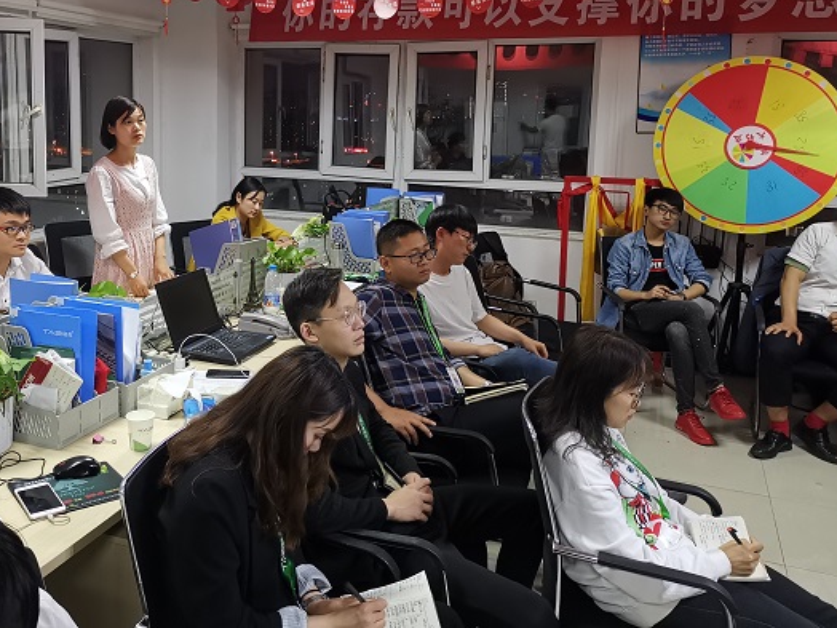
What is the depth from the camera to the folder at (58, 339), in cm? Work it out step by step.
Edges: (14, 308), (90, 399)
True span across the line of sight ≈ 31.1 cm
Span in pixels = √((90 − 14)² + (399 − 308)²) = 119 px
Focal length ≈ 870 px
Distance = focal length × true span ÷ span in pixels = 870 × 31.1 ÷ 119 = 227.4 cm
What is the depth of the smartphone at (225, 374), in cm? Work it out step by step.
Edges: (205, 373), (250, 374)
True span across the line of sight ≈ 14.4 cm
Span in pixels = √((250 − 205)² + (374 − 373)²) = 45 px
Distance = focal length × true span ÷ span in pixels = 870 × 14.4 ÷ 45 = 278.4 cm
